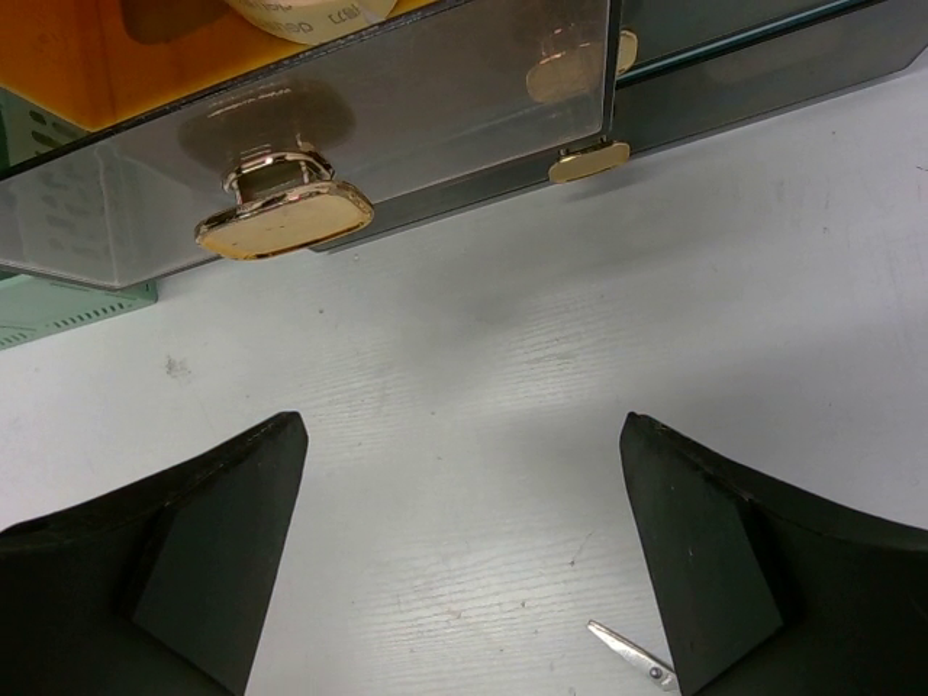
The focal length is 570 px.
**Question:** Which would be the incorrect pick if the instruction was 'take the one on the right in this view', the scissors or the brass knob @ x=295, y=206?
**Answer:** The brass knob

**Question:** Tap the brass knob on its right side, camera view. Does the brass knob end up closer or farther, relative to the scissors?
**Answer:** Farther

